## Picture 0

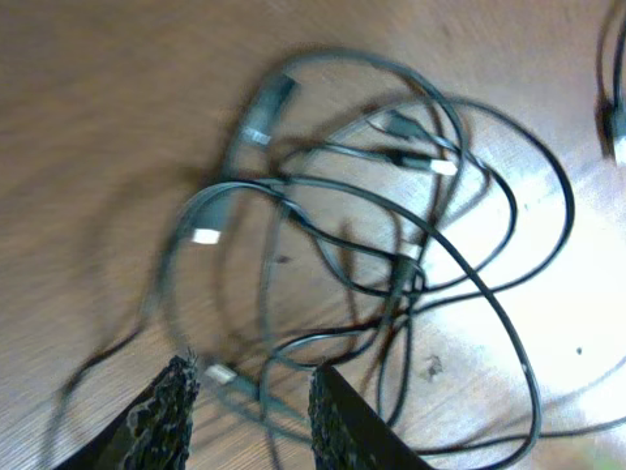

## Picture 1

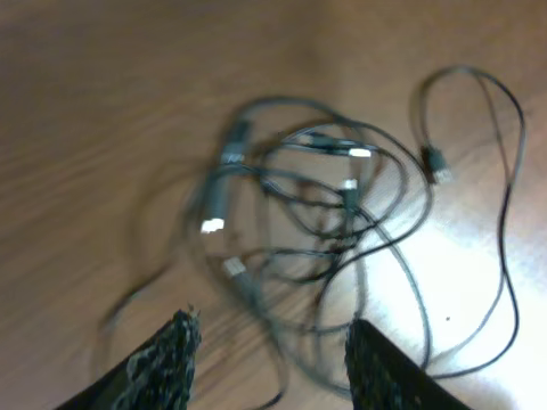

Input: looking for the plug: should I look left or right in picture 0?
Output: Right.
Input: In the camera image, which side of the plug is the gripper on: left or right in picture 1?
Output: Left.
